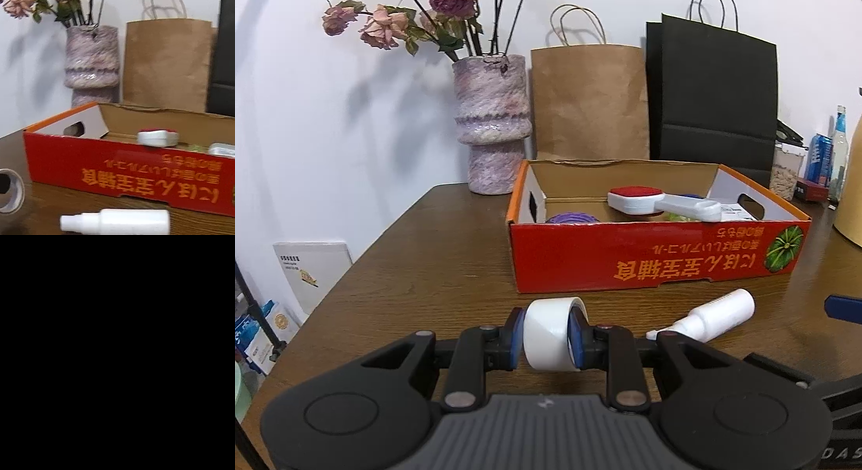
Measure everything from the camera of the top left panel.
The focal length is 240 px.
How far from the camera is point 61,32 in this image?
0.703 metres

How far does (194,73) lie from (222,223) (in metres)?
0.355

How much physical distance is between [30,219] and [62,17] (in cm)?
47.8

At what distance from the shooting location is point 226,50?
1.430ft

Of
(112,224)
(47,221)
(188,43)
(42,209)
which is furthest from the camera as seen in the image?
(188,43)

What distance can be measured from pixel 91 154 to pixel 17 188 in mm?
90

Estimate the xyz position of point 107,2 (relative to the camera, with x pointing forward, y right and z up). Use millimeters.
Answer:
(628, -38, 321)

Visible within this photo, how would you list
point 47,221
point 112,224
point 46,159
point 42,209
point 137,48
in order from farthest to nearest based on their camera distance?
point 137,48
point 46,159
point 42,209
point 47,221
point 112,224

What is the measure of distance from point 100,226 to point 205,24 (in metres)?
0.472

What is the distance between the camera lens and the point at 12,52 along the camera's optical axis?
2.608 ft

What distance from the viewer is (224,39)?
434 millimetres

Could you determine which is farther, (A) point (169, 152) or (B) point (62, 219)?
(A) point (169, 152)

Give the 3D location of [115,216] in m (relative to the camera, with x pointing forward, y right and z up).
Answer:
(0.198, -0.003, -0.084)

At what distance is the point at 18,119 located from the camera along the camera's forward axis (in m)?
0.838

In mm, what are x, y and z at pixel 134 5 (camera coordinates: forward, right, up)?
(601, 34, 300)

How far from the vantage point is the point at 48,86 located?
756 mm

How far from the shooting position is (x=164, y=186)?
0.248m

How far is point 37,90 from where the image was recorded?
2.555ft

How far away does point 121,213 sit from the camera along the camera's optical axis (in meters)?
0.202

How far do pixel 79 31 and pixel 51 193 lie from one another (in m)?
0.378

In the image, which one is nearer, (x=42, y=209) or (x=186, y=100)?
(x=42, y=209)

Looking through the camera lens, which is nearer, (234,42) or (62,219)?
(62,219)

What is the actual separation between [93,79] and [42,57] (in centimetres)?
29.3
